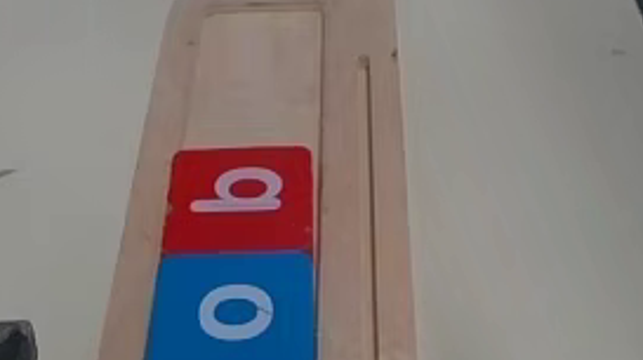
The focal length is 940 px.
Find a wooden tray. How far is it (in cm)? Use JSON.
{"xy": [262, 64], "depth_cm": 23.0}
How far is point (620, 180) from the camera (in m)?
0.203
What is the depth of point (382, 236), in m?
0.188
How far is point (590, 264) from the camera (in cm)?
18.8
